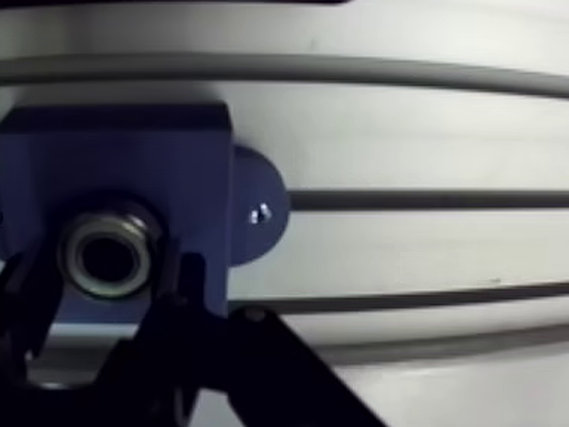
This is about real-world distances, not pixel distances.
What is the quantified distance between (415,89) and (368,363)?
12.4 centimetres

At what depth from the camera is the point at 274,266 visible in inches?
8.80

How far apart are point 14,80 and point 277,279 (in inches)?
4.95

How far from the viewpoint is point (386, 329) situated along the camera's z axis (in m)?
0.25

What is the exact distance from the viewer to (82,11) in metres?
0.17

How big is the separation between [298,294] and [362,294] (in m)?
0.03

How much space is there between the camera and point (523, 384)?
27.5 cm

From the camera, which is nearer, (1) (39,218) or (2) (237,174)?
(1) (39,218)

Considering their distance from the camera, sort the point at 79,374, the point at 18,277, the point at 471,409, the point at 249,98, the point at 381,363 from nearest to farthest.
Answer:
the point at 18,277
the point at 249,98
the point at 79,374
the point at 381,363
the point at 471,409

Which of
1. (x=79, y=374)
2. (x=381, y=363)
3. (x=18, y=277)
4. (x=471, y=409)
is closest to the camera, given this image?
(x=18, y=277)

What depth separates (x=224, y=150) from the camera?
171 mm

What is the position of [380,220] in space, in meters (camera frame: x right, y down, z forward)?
(0.037, 0.003, 0.221)

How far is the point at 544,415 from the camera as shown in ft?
0.96

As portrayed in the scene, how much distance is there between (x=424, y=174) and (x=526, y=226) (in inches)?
2.43

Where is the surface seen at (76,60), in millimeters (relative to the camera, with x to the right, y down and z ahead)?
(-69, -52, 176)

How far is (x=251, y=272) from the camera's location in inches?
8.81

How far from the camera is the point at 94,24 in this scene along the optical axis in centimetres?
16.8

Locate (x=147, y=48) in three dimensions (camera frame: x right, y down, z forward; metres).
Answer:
(-0.043, -0.053, 0.174)

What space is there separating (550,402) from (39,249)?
280mm

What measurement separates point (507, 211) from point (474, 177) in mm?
26

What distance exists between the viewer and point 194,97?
185 millimetres

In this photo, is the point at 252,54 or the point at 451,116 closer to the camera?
the point at 252,54

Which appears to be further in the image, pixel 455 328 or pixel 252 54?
pixel 455 328
